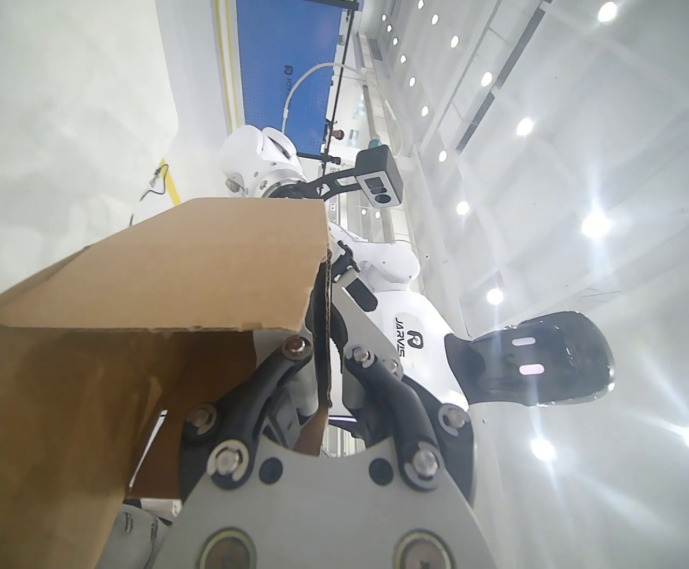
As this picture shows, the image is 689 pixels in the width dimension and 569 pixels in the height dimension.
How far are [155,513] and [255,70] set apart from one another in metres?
3.349

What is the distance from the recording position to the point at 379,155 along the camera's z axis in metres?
0.247

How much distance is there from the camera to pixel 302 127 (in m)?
2.956

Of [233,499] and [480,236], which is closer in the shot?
[233,499]

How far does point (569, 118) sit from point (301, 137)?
4042 millimetres

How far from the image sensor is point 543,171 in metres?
3.975

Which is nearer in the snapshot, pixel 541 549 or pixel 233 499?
pixel 233 499

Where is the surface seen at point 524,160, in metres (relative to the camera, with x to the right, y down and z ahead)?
(3.358, -2.223, 4.244)

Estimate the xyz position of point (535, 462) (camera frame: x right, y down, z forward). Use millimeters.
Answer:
(2955, 2470, 3448)

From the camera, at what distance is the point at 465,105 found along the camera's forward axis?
522.8 centimetres

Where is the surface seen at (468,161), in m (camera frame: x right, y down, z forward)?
(2.921, -2.676, 5.279)

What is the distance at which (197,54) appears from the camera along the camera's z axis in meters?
1.883

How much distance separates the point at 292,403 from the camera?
3.50 inches

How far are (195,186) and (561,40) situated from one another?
18.842 feet

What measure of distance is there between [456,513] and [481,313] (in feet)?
17.412

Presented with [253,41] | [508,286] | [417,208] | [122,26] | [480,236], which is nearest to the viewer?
[122,26]

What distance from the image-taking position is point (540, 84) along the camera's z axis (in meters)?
3.895

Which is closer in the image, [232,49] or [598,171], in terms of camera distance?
[232,49]

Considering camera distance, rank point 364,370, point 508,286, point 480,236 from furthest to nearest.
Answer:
point 480,236, point 508,286, point 364,370

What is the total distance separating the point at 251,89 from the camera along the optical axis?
2.617m

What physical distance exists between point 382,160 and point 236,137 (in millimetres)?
197

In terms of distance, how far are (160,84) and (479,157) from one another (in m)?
6.098

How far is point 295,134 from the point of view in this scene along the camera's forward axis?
301.7 cm
